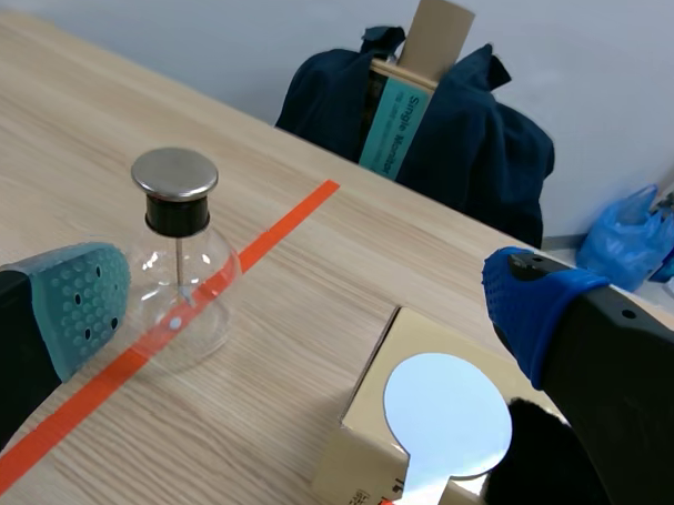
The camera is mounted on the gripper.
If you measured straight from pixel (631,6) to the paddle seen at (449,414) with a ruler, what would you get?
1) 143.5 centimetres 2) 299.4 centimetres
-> 1
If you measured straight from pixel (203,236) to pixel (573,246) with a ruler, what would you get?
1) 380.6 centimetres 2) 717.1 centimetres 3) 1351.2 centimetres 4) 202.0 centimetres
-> 4
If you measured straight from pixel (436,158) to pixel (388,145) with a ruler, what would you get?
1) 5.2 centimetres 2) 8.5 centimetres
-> 2
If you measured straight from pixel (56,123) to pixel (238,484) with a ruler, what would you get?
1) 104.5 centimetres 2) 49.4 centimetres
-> 2
